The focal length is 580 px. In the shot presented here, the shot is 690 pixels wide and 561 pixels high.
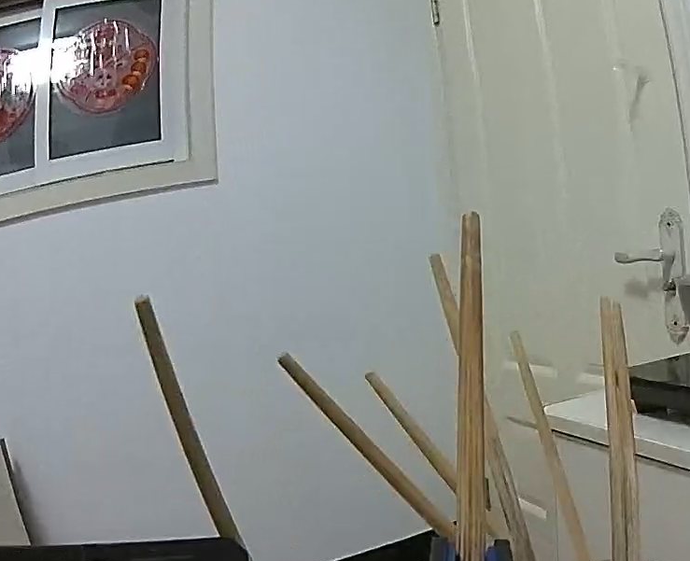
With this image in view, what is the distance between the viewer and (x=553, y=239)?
1310 mm

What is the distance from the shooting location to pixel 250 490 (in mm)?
1561

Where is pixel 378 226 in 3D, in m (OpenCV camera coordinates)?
(0.096, -0.161, 1.720)

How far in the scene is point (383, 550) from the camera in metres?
1.657

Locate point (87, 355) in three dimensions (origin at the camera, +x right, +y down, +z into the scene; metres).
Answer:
(-0.704, 0.163, 1.454)

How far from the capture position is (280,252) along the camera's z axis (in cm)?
163.3

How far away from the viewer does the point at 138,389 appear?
148.9 cm

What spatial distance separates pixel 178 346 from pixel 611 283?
1.100m

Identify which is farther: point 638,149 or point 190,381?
point 190,381

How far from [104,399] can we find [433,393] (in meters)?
0.983

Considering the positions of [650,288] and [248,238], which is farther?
[248,238]

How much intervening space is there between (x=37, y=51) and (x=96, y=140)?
396mm

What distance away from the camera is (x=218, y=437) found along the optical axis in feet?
5.072

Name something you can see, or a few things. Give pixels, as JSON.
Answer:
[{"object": "darker chopstick", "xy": [470, 401]}]

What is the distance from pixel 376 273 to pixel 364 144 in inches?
15.59

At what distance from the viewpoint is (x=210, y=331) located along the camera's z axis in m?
1.561

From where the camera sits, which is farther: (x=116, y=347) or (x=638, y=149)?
(x=116, y=347)

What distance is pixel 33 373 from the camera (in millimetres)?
1400
